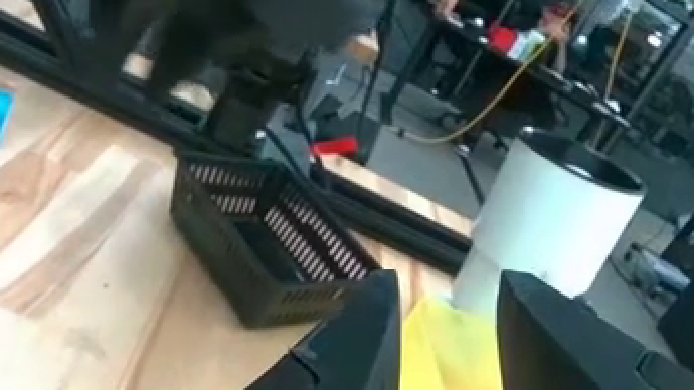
[request] At what distance from the camera does the white cup at pixel (x=558, y=228) appear in inches?
[reply] 18.0 in
[request] What's the distance to the black basket at pixel (x=272, y=240) from the camera position in inches?
[reply] 21.7 in
[request] Please verify whether the lens is less than 40 in from the surface at (x=155, y=312). Write 1 for yes and 0 for no.
[reply] 1
[request] Distance of the surface at (x=103, y=35) from the lens in inches?
[reply] 12.6 in
[request] In terms of distance from the camera, does the surface at (x=121, y=306) exceed the surface at (x=79, y=161)? Write 1 for yes and 0 for no.
[reply] 0
[request] Which one is less deep in the scene, the surface at (x=461, y=169) or the surface at (x=282, y=306)?
[reply] The surface at (x=282, y=306)
[request] From this vantage point, how far off is the surface at (x=33, y=55) in inches?
[reply] 23.7 in
